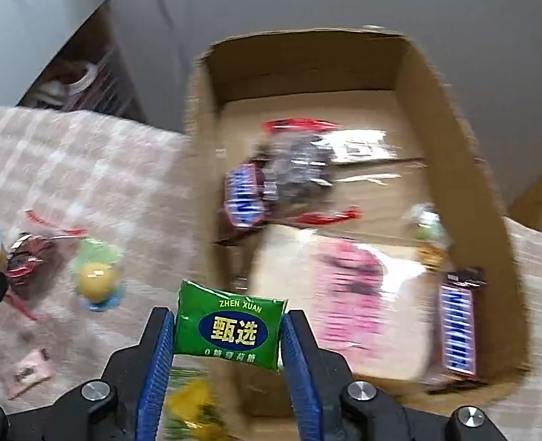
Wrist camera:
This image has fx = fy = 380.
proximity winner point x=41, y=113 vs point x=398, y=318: point x=398, y=318
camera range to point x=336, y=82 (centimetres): 29.9
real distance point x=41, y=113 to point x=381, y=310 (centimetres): 34.0
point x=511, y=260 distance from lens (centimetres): 18.3
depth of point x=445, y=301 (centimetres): 19.9
